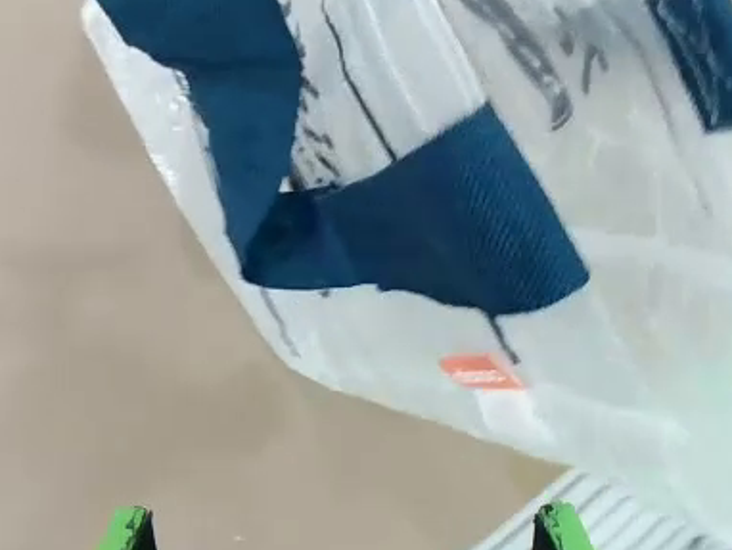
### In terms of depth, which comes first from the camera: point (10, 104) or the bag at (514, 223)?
bag at (514, 223)

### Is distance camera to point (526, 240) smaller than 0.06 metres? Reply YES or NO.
NO

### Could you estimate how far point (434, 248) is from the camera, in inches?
6.3

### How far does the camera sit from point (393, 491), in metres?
0.430

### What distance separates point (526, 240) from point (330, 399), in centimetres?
30.3

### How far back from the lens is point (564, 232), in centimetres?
12.8

